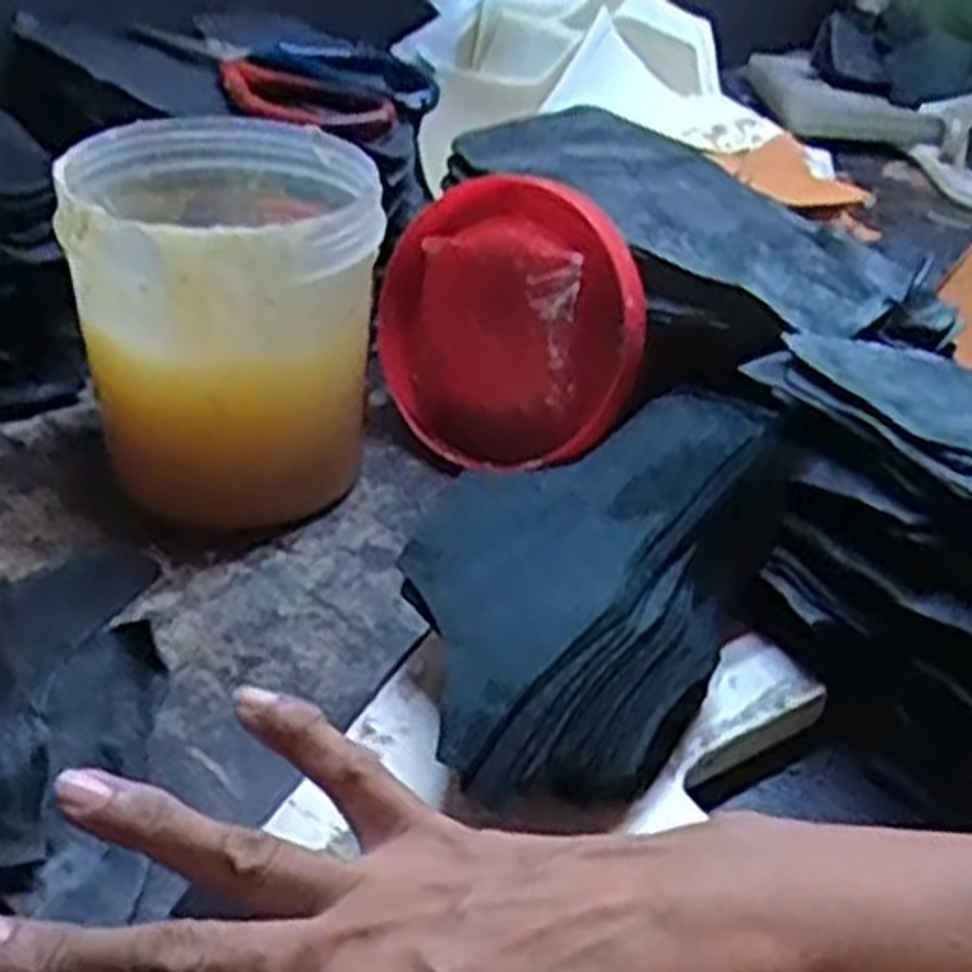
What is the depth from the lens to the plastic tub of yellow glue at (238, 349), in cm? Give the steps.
Opposite edges: (217, 115), (220, 530)
Real size across the line of sight ≈ 17.0 cm
Size in the image = sqrt((220 - 217)^2 + (530 - 115)^2) = 415 px
Focal length ≈ 1260 px
Depth = focal length * real size / size in the image = 1260 * 17.0 / 415 = 51.6 cm
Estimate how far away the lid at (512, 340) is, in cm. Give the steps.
Opposite edges: (510, 173), (510, 469)
Real size across the line of sight ≈ 12.5 cm
Size in the image = 469 - 173 = 296 px
Depth = focal length * real size / size in the image = 1260 * 12.5 / 296 = 53.2 cm
